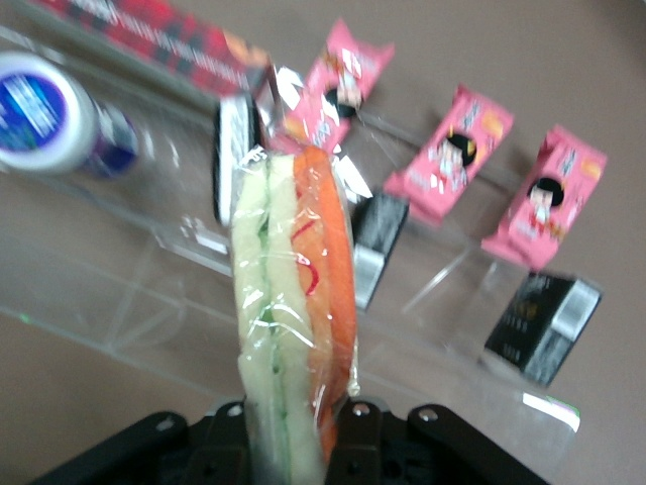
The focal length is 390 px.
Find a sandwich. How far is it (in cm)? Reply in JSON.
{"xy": [294, 302], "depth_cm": 11.7}
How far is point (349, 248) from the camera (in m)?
0.13
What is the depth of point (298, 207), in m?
0.13
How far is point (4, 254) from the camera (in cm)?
35.8
